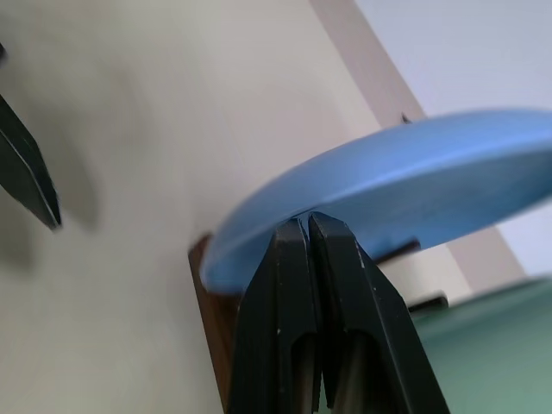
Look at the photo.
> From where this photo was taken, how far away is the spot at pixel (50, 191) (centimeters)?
15.2 cm
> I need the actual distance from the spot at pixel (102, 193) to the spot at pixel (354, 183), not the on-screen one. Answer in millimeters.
186 mm
